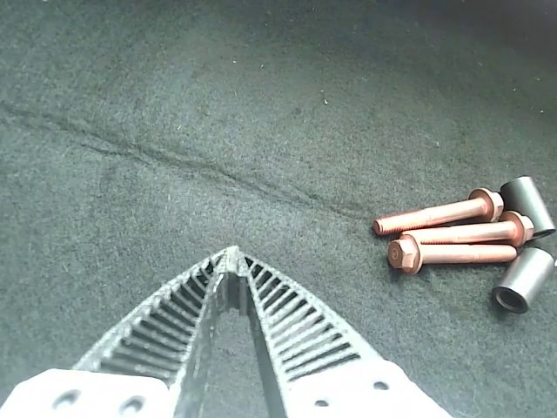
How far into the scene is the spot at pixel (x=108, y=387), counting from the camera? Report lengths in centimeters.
The spot at pixel (x=108, y=387) sits about 7.4cm away.

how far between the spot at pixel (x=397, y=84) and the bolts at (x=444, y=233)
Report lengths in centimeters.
It comes to 10.7cm.

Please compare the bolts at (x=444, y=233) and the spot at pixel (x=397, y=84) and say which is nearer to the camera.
The closer one is the bolts at (x=444, y=233).

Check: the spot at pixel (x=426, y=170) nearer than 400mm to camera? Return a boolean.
True

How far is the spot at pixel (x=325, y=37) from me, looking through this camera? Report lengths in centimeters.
Its depth is about 26.0cm.

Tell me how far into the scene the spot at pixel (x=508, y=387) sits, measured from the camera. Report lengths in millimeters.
Depth: 184mm.

